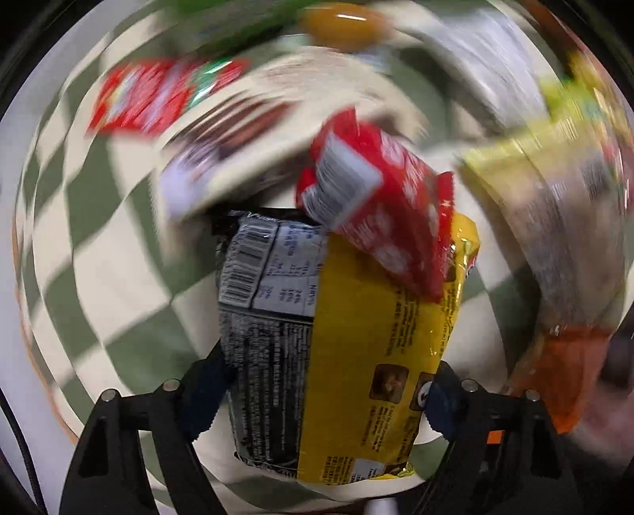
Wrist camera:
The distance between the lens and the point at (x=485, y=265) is 85 mm.
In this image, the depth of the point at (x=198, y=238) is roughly 98 mm.
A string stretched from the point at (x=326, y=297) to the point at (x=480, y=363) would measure 79 mm.
